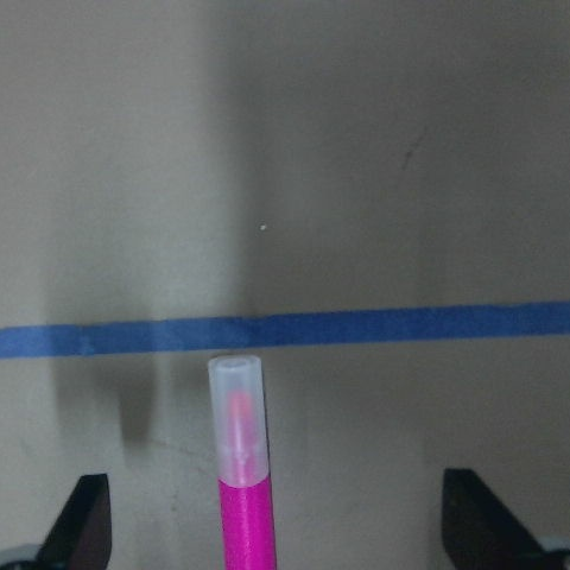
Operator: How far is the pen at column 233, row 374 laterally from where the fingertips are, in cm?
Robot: left: 1.1cm
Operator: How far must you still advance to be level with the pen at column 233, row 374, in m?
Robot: about 0.005m
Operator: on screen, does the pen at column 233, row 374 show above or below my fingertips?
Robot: above
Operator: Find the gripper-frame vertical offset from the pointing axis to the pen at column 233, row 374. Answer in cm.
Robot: up: 3.1cm
